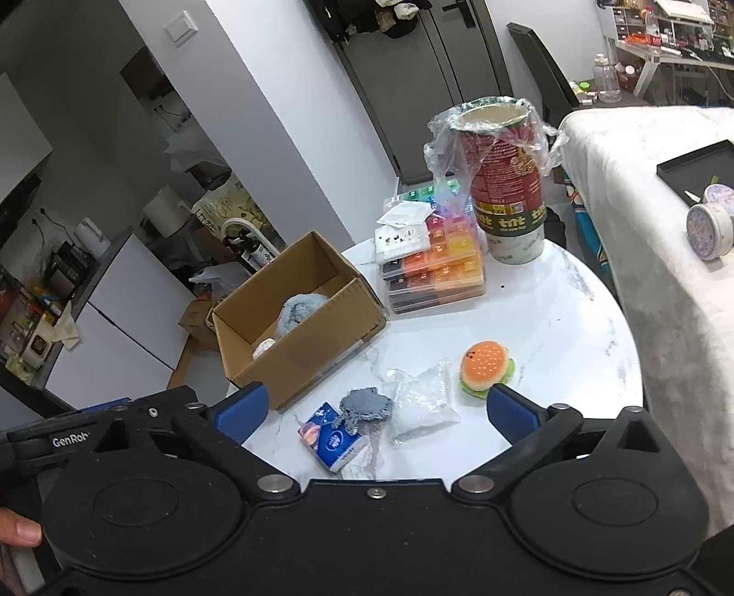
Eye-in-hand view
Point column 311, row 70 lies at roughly one hundred eleven centimetres from the camera.
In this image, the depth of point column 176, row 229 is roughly one hundred seventy-four centimetres.
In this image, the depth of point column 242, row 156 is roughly ninety-six centimetres.
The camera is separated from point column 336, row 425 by thirty-six centimetres.
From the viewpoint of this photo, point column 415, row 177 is two hundred centimetres away.
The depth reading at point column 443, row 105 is one hundred sixty-one centimetres.
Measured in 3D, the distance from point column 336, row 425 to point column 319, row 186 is eighty-seven centimetres.
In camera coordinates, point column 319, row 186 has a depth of one hundred five centimetres.
